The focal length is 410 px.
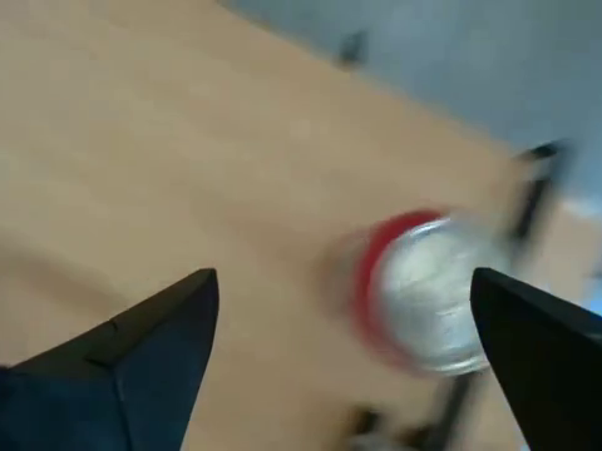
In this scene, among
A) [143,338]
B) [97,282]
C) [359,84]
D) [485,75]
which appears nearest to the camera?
[143,338]

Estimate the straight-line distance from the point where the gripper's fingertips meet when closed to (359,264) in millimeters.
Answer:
149

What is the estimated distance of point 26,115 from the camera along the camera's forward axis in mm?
254

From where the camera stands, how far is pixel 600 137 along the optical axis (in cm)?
108.2

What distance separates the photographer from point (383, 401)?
25.5 cm

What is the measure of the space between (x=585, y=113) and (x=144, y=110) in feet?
4.010

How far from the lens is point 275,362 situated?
0.253 meters

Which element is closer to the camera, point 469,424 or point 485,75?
point 469,424

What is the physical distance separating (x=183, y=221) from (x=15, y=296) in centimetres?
10.8

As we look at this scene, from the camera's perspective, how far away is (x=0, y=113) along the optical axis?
0.253 m

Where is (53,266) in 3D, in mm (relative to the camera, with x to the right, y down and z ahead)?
(-150, 25, 248)

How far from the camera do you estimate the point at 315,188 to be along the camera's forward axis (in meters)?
0.263

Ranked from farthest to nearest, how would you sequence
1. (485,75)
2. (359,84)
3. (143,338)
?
(485,75)
(359,84)
(143,338)

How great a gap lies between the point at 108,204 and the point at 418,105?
0.689 ft

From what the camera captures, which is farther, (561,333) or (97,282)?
(97,282)

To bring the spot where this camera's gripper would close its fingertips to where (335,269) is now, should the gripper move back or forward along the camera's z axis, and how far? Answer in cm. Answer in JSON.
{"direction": "forward", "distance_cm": 15.1}

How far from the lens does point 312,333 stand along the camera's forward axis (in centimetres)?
25.6

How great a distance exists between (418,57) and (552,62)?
1.237 ft

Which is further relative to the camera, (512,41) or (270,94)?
(512,41)

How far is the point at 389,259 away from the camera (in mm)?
243

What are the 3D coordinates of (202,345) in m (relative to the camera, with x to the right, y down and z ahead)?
(-0.022, 0.027, 0.092)

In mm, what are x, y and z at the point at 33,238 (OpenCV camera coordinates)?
(-163, 8, 249)

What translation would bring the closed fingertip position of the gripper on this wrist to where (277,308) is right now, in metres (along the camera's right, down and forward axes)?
(-0.027, 0.034, 0.146)

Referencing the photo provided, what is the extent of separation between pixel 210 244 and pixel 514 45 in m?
1.164

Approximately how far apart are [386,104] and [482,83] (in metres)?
0.959

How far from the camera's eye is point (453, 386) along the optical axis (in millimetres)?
260

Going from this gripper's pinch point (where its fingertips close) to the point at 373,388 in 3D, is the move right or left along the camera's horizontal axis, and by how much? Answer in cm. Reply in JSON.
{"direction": "right", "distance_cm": 3.3}
